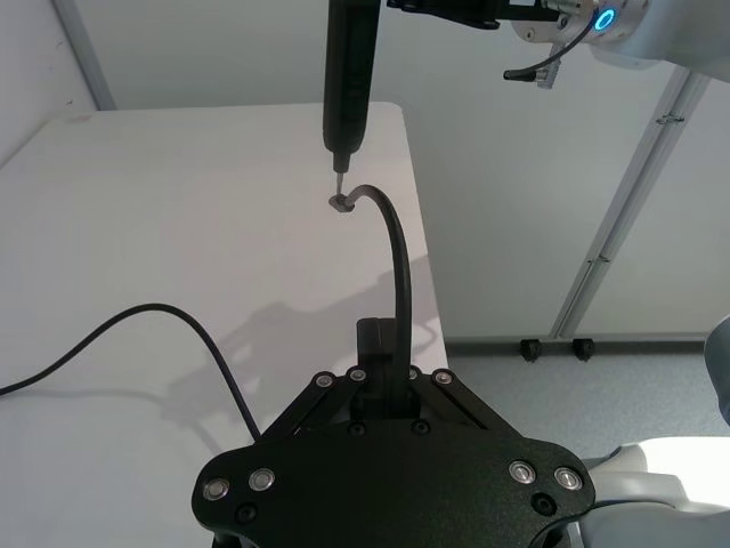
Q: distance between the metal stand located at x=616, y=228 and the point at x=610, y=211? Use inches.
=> 2.1
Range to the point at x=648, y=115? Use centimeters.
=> 80.3
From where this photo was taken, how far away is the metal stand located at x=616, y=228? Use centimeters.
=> 97.4
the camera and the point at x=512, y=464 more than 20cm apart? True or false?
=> false
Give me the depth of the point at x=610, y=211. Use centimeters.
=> 94.4
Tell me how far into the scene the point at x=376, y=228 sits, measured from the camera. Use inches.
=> 18.3
